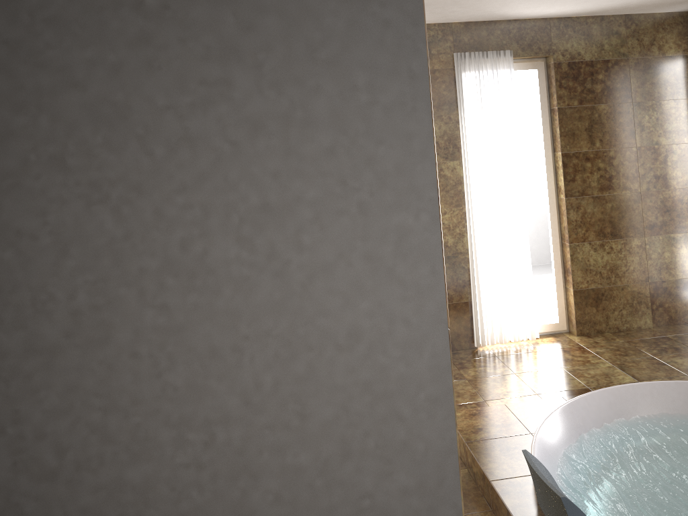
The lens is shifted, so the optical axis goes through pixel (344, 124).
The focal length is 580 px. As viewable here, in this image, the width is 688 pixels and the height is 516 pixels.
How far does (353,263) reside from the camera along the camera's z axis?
1.68 feet

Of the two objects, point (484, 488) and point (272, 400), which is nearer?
point (272, 400)

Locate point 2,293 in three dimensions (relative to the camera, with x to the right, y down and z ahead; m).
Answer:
(-0.28, 0.14, 0.48)

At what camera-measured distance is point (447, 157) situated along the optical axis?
4.45 meters

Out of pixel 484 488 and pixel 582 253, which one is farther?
pixel 582 253

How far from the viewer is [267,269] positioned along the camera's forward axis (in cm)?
50

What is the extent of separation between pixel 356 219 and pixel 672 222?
4.93 meters

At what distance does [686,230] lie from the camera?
4650mm

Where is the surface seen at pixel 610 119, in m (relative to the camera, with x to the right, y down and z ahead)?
(2.12, -0.04, 4.62)

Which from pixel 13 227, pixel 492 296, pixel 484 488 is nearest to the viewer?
pixel 13 227

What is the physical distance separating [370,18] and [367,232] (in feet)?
0.63

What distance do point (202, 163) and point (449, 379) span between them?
0.96 feet

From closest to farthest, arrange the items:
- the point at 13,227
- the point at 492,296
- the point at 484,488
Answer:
the point at 13,227, the point at 484,488, the point at 492,296

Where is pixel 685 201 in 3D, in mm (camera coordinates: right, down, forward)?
(2741, 616, 4659)

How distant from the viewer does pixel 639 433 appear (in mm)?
2858

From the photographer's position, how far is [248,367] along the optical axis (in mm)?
499

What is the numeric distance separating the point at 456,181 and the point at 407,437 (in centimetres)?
402

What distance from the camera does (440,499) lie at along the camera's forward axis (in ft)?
1.68

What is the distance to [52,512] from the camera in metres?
0.48

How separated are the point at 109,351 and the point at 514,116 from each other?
4.28 metres

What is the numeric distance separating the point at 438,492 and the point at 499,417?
290 cm

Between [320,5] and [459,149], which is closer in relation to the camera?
[320,5]

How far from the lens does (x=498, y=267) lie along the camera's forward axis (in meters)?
4.41
